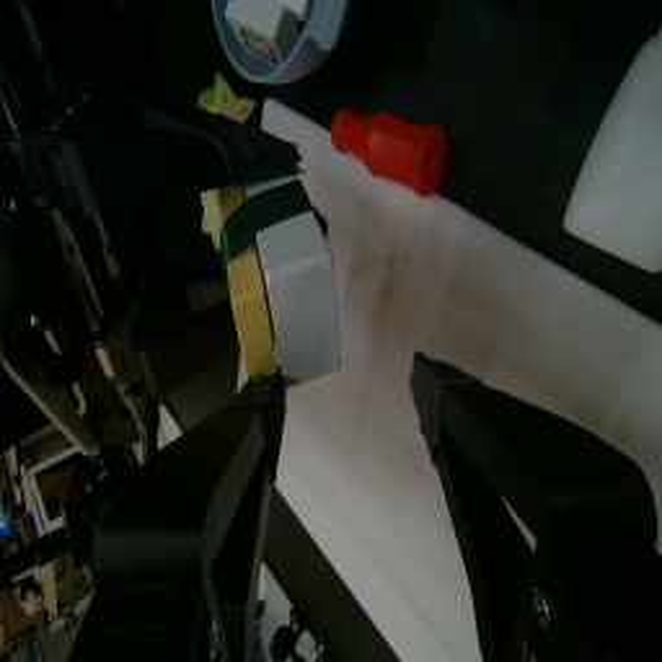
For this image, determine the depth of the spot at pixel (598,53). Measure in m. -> The spot at pixel (598,53) sits about 0.177 m away.
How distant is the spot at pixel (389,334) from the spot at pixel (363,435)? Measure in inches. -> Estimated: 2.8 in.
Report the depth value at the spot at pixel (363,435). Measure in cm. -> Somewhere near 31.9 cm.
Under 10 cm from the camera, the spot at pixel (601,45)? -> no
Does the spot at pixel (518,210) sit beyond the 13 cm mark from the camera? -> yes
